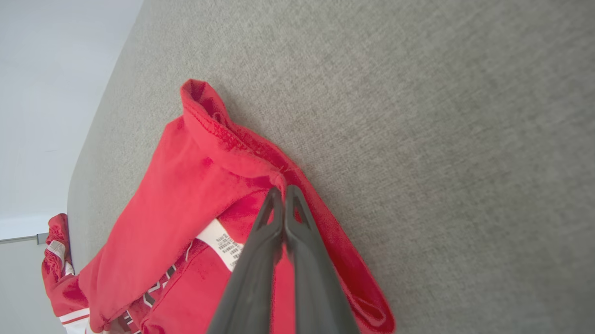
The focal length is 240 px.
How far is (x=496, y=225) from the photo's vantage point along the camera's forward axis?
0.080 meters

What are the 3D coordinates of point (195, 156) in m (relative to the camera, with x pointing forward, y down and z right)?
(0.142, -0.006, -0.060)

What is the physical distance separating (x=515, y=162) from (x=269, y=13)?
138 millimetres

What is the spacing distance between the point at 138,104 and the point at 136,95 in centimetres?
1.4

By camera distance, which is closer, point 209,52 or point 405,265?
point 405,265

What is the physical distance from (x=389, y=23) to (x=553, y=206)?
88 millimetres

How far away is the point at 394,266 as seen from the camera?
97 millimetres

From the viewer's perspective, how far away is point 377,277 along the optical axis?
10.1cm

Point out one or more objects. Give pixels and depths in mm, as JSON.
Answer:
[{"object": "garment", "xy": [193, 188], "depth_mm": 140}]

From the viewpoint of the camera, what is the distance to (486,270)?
0.081 metres

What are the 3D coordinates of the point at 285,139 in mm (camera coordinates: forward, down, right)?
(130, -15, -7)

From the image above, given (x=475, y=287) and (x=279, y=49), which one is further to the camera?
(x=279, y=49)

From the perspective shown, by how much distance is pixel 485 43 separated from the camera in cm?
8.5

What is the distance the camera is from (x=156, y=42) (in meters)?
0.237

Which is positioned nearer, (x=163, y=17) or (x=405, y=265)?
(x=405, y=265)

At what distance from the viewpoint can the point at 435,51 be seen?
9.3cm

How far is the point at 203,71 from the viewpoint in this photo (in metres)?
0.176

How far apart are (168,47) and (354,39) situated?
18.3cm
